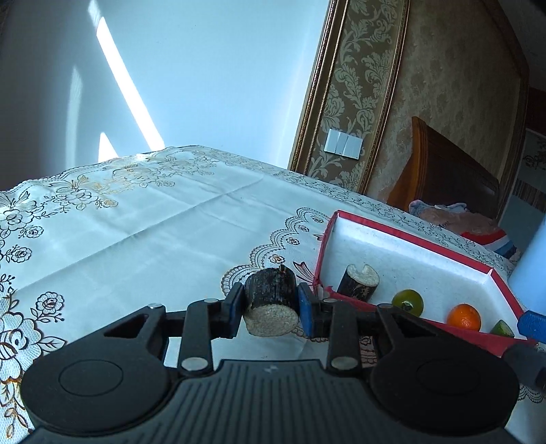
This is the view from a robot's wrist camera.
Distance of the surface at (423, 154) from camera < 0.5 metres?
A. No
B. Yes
A
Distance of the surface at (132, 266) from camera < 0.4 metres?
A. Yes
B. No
A
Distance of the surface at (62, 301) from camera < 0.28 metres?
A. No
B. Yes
B
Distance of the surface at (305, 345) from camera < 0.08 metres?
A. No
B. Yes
A
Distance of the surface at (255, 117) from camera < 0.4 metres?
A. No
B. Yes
A
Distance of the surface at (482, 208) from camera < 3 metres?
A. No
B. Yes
B
